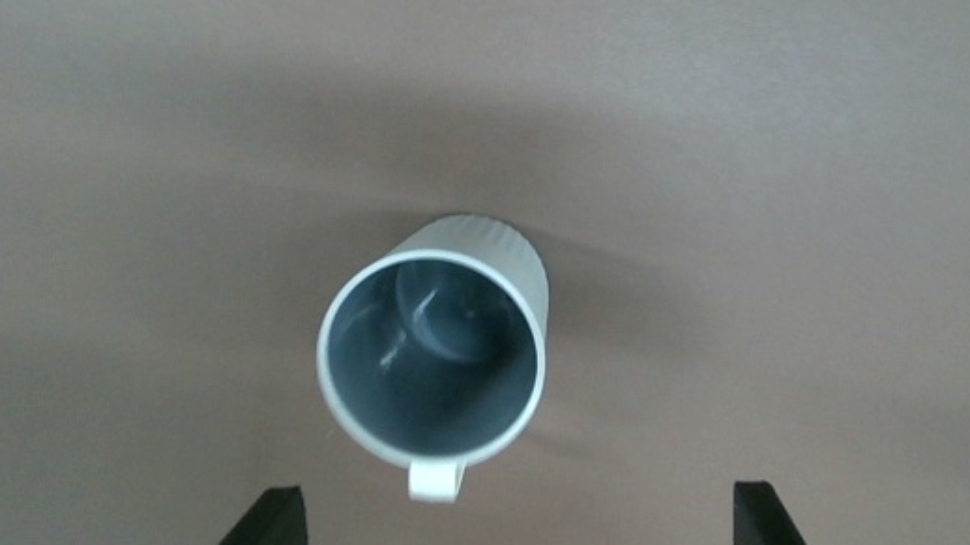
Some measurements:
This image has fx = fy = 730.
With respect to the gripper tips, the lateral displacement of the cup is 5.1cm to the left.
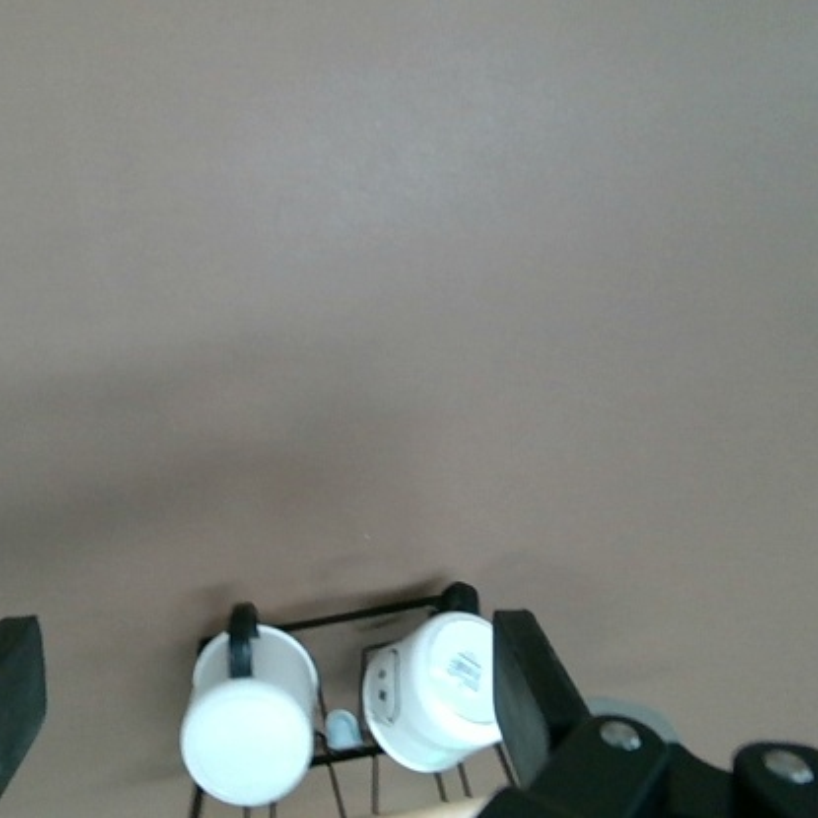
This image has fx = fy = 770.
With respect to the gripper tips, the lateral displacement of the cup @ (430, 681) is 8.5cm to the right.
